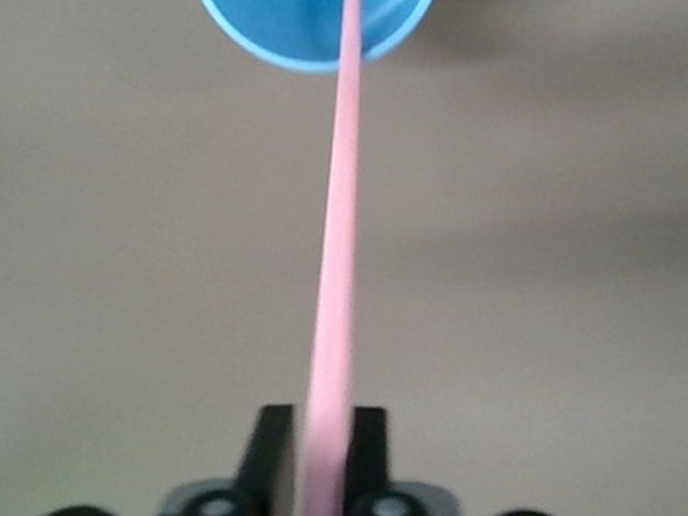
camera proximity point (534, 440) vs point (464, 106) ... Point (464, 106)
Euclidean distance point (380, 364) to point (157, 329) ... 12.4 cm
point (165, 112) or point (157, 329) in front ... Point (165, 112)
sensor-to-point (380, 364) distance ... 40.6 cm
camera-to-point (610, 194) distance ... 33.6 cm
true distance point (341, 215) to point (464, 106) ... 17.7 cm
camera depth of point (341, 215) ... 17.2 cm
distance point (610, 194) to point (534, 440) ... 14.7 cm
